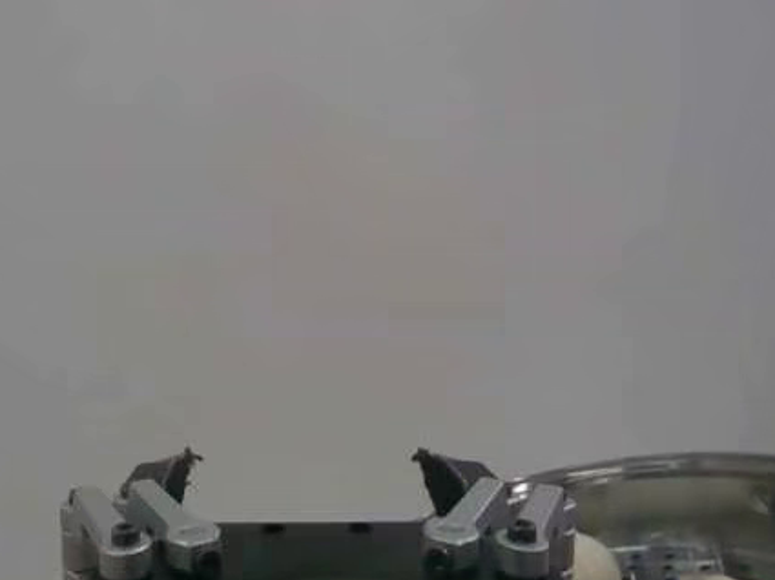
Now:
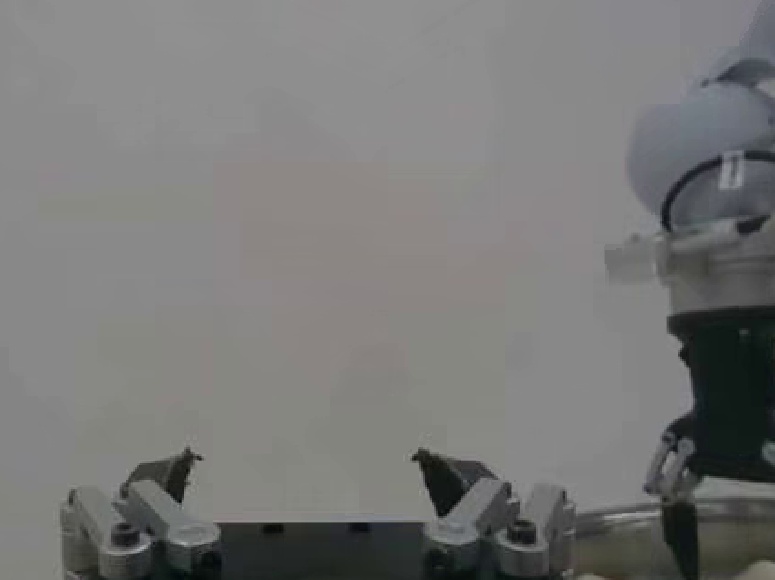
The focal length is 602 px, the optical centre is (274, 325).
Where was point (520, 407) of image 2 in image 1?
[498, 372]
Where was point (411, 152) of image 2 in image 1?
[395, 121]
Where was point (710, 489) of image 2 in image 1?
[670, 447]
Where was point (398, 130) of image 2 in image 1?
[382, 99]
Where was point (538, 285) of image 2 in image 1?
[518, 254]
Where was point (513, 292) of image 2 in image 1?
[493, 261]
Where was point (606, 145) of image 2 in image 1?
[587, 115]
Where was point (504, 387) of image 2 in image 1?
[482, 353]
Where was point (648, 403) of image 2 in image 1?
[621, 369]
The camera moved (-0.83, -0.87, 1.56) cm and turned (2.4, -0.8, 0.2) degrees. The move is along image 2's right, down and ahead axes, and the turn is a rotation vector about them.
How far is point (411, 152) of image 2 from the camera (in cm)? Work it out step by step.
Match in image 1: (395, 121)
Lens distortion: small
Without the rotation = (395, 121) rotated by (-2.4, 0.8, -0.2) degrees = (401, 148)
Shift in x = 401 - 411 = -10 px
Pixels from centre = 401 - 274 = 127 px
Depth = (focal length * move right - pixels from centre * move ahead) / shift = (602 * (-0.83) - 127 * 1.56) / (-10) = (-499.66 - 198.12) / (-10) = -697.78 / (-10) = 69.8 cm
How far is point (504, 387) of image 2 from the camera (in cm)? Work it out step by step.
Match in image 1: (482, 353)
Lens distortion: small
Without the rotation = (482, 353) rotated by (-2.4, 0.8, -0.2) degrees = (492, 378)
Shift in x = 492 - 504 = -12 px
Pixels from centre = 492 - 274 = 218 px
Depth = (focal length * move right - pixels from centre * move ahead) / shift = (602 * (-0.83) - 218 * 1.56) / (-12) = (-499.66 - 340.08) / (-12) = -839.74 / (-12) = 70.0 cm
